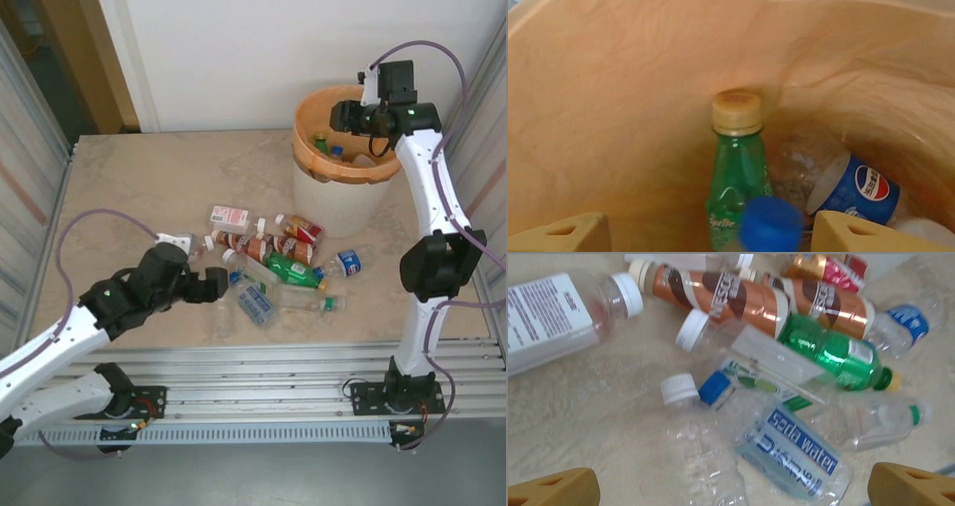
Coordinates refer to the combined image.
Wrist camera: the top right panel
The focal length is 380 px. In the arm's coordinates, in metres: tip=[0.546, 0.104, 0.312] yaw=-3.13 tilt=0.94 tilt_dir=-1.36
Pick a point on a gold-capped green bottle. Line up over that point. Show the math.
Gold-capped green bottle: at (736, 173)
Where the gripper would land: (767, 249)
Error right in the picture ≈ -0.020 m
Error up in the picture ≈ 0.045 m
Picture right, in the arm's axes = (cos(yaw), sin(yaw)) = (cos(-3.13), sin(-3.13)) = (-1.000, -0.012)
Picture up, in the arm's axes = (-sin(yaw), cos(yaw)) = (0.012, -1.000)
Move = error right * picture right + error up * picture up = -0.020 * (-1.000, -0.012) + 0.045 * (0.012, -1.000) = (0.021, -0.045) m
Goal = tip + move = (0.546, 0.104) + (0.021, -0.045) = (0.567, 0.059) m
Distance to move = sqrt(0.021^2 + (-0.045)^2) = 0.050 m
Already lined up (within 0.02 m)? 0.050 >= 0.02, so no
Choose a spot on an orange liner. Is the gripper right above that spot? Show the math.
Orange liner: at (598, 78)
Where the gripper would land: (767, 249)
Error right in the picture ≈ -0.067 m
Error up in the picture ≈ 0.073 m
Picture right, in the arm's axes = (cos(yaw), sin(yaw)) = (cos(-3.13), sin(-3.13)) = (-1.000, -0.012)
Picture up, in the arm's axes = (-sin(yaw), cos(yaw)) = (0.012, -1.000)
Move = error right * picture right + error up * picture up = -0.067 * (-1.000, -0.012) + 0.073 * (0.012, -1.000) = (0.068, -0.072) m
Goal = tip + move = (0.546, 0.104) + (0.068, -0.072) = (0.614, 0.032) m
Distance to move = sqrt(0.068^2 + (-0.072)^2) = 0.099 m
Lined up (within 0.02 m)? 0.099 >= 0.02, so no
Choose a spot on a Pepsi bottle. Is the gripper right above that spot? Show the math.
Pepsi bottle: at (855, 190)
Where the gripper would land: (767, 249)
Error right in the picture ≈ 0.050 m
Error up in the picture ≈ 0.042 m
Picture right, in the arm's axes = (cos(yaw), sin(yaw)) = (cos(-3.13), sin(-3.13)) = (-1.000, -0.012)
Picture up, in the arm's axes = (-sin(yaw), cos(yaw)) = (0.012, -1.000)
Move = error right * picture right + error up * picture up = 0.050 * (-1.000, -0.012) + 0.042 * (0.012, -1.000) = (-0.049, -0.043) m
Goal = tip + move = (0.546, 0.104) + (-0.049, -0.043) = (0.497, 0.061) m
Distance to move = sqrt((-0.049)^2 + (-0.043)^2) = 0.065 m
Lined up (within 0.02 m)? 0.065 >= 0.02, so no
